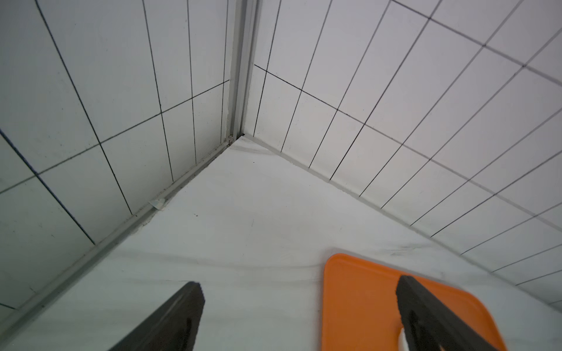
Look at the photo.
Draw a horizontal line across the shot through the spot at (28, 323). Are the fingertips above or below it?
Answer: above
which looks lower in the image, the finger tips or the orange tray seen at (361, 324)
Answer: the orange tray seen at (361, 324)
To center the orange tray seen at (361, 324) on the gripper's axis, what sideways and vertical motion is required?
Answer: right by 107 mm and down by 212 mm
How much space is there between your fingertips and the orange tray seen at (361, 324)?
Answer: about 256 mm
